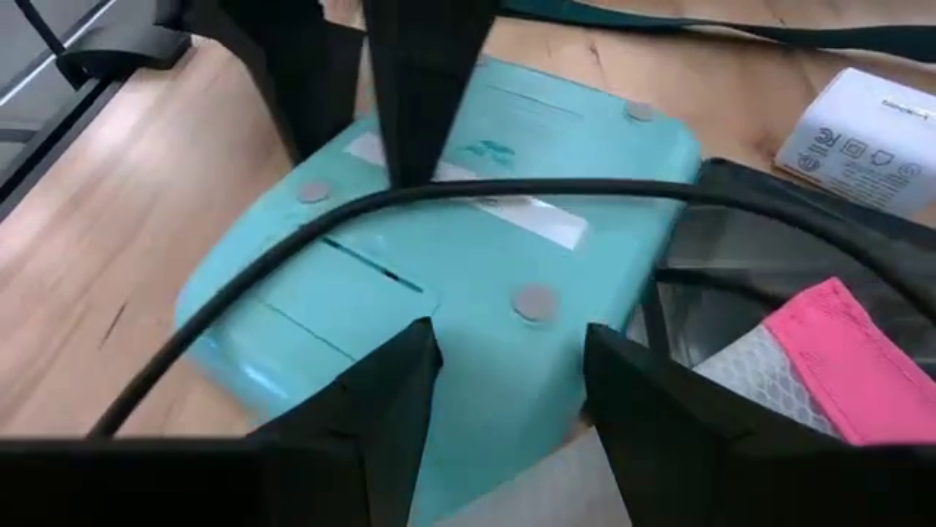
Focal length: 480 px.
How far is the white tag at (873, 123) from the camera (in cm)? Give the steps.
Real size: about 3.7 cm
Edges: (848, 199), (888, 81)
Size in the image = sqrt((888 - 848)^2 + (199 - 81)^2) = 125 px
Depth = focal length * real size / size in the image = 480 * 3.7 / 125 = 14.2 cm
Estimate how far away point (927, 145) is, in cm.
13.7
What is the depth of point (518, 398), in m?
0.104
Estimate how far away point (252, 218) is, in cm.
13.6
